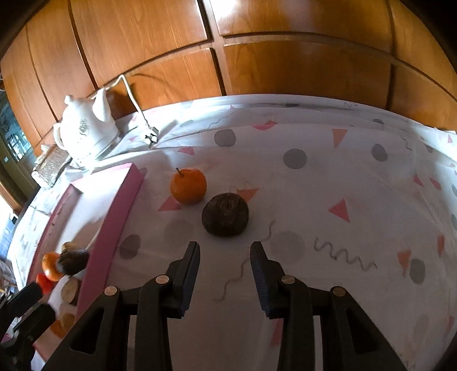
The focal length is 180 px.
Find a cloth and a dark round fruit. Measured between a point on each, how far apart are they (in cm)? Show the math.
Cloth: at (350, 191), depth ≈ 16.3 cm
Dark round fruit: at (226, 213), depth ≈ 15.1 cm
Gap across the image ≈ 14.3 cm
Depth gap = 16.3 − 15.1 = 1.2 cm
Straight-line distance = √(gap across the image² + depth gap²) = √(14.3² + 1.2²) = 14.4 cm
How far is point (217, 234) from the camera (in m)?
0.152
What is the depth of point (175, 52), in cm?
27.1
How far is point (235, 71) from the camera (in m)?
0.294
